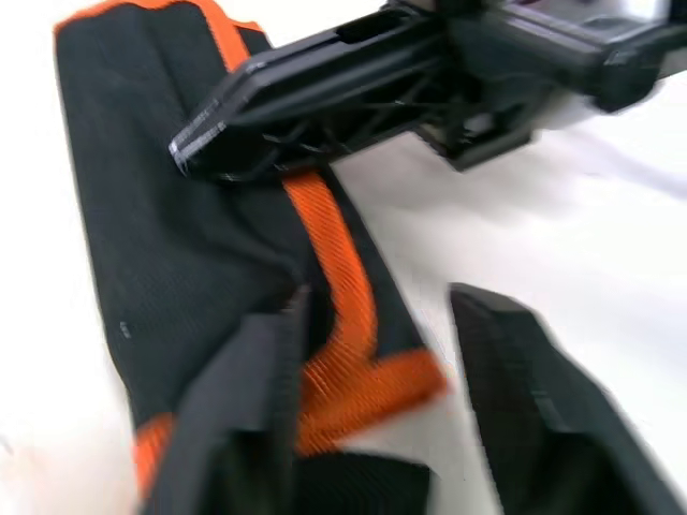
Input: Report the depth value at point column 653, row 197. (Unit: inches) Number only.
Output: 6.4
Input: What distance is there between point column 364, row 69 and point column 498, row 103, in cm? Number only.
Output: 3.8
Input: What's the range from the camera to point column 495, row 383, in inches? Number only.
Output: 2.8
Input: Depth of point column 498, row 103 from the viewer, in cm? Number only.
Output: 11.6
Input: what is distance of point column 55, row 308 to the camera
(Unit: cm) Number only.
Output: 11.7
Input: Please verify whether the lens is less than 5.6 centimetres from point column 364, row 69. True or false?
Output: false
